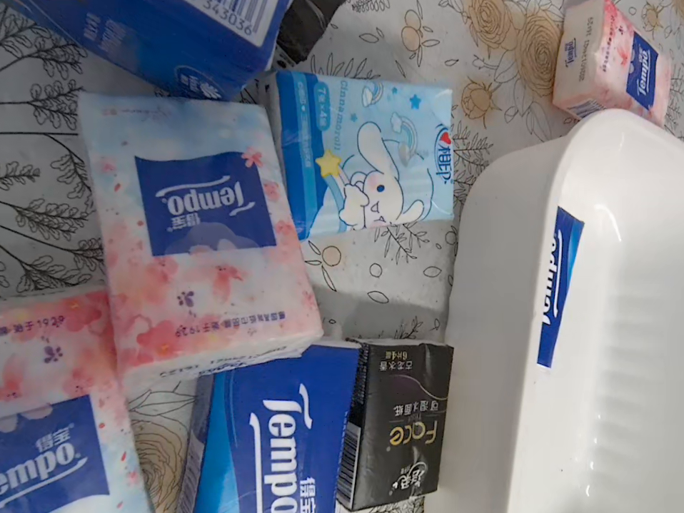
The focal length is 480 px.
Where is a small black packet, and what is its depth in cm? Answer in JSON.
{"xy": [392, 444], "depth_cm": 19.3}
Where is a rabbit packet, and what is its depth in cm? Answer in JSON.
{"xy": [363, 140], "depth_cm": 17.0}
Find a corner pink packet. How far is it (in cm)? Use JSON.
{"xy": [611, 69], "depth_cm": 25.0}
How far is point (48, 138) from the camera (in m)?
0.14
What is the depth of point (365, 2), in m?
0.20
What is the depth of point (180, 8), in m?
0.12
